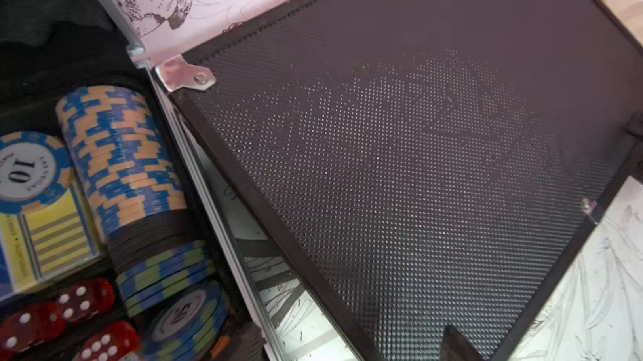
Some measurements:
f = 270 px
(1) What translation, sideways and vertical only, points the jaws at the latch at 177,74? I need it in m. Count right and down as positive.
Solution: [-0.079, -0.077]
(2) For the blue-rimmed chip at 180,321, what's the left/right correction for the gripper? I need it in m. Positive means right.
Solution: -0.079
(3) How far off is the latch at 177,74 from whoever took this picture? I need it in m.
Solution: 0.122
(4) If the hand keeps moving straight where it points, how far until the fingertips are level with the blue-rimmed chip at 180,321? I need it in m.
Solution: 0.022
